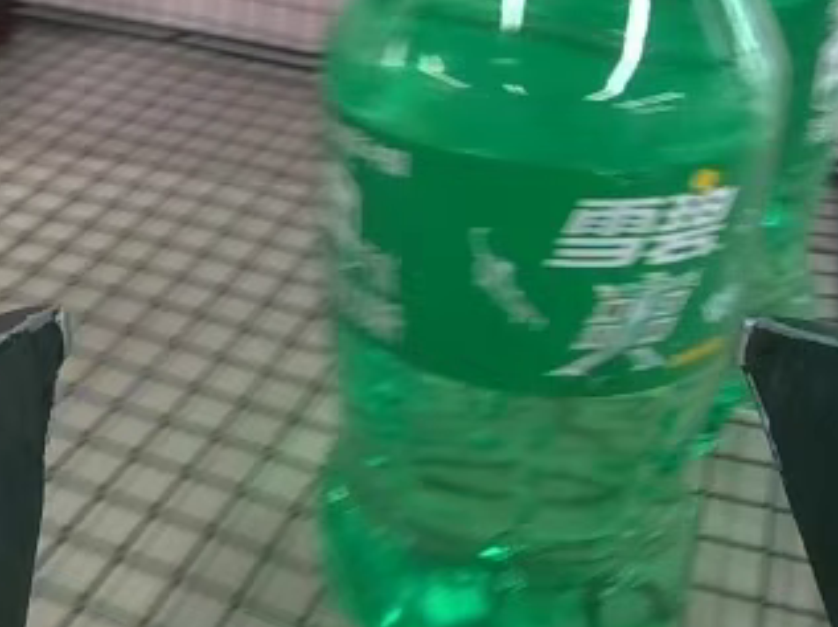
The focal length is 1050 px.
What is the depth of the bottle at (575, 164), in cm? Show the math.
Physical size: about 5.7 cm
Edges: (328, 163), (777, 166)
Size in the image = sqrt((777 - 328)^2 + (166 - 163)^2) = 449 px
Depth = focal length * physical size / size in the image = 1050 * 5.7 / 449 = 13.3 cm
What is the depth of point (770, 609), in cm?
20.0
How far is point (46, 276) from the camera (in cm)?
29.0
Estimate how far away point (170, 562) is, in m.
0.21
